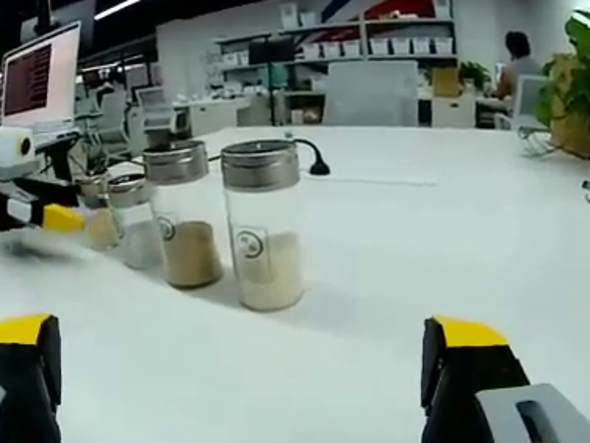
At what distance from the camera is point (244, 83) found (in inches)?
195.86

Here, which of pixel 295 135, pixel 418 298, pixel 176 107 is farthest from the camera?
pixel 176 107

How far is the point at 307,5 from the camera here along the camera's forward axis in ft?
15.022

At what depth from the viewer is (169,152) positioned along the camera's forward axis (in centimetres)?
23.4

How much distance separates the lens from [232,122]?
143.37 inches

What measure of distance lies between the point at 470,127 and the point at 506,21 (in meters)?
2.798

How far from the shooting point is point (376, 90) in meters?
1.423

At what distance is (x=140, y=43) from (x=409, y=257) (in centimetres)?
621.5

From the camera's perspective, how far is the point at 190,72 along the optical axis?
5.082 metres

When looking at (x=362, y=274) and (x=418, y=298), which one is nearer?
(x=418, y=298)

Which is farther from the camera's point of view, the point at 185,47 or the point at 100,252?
the point at 185,47

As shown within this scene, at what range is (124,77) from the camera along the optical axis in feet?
15.016

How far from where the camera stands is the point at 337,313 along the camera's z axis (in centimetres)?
24.6

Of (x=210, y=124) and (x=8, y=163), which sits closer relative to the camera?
(x=8, y=163)

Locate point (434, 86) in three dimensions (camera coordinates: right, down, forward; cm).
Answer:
(127.3, -112.3, 256.7)

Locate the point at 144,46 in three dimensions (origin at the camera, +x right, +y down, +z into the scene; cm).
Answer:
(-263.7, -310.8, 485.1)

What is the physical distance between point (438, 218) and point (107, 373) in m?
0.379

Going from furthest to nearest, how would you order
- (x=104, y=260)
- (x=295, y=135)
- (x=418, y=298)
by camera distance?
(x=295, y=135), (x=104, y=260), (x=418, y=298)

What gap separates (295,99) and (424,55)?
2.265 metres

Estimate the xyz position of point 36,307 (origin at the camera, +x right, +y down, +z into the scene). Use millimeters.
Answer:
(-231, 91, 230)

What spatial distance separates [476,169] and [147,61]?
19.534 ft

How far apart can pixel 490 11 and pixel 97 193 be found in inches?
211.84

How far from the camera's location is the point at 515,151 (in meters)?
0.678
